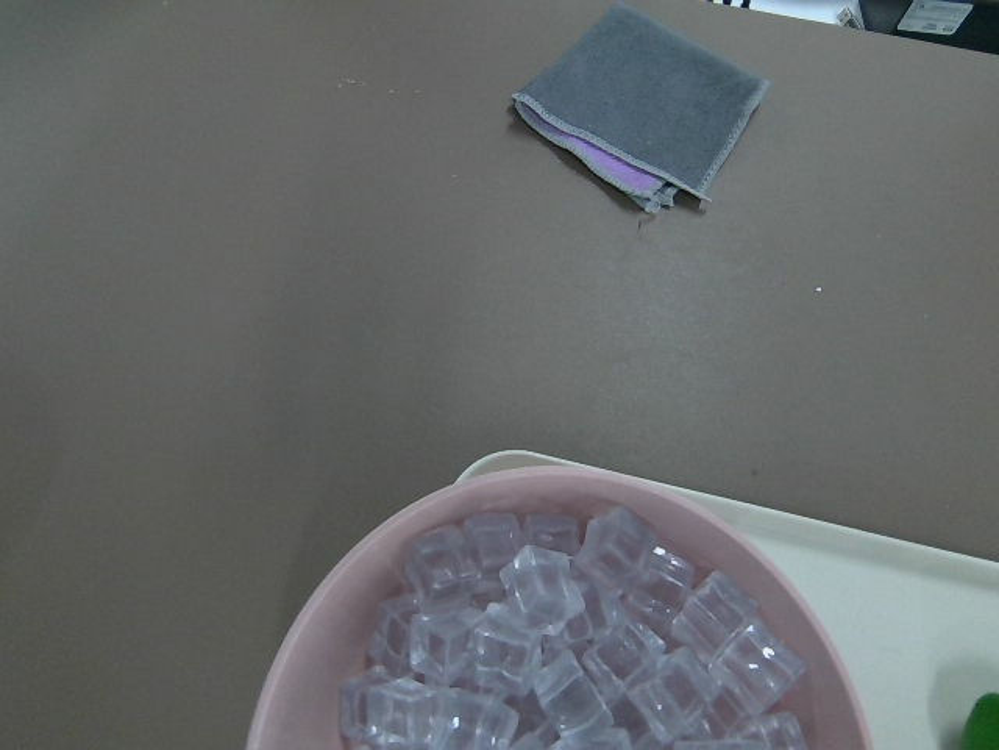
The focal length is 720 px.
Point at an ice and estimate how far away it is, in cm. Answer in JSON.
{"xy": [720, 608], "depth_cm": 26.8}
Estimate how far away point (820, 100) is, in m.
0.48
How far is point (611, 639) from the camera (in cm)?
26.7
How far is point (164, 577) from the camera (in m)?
0.34
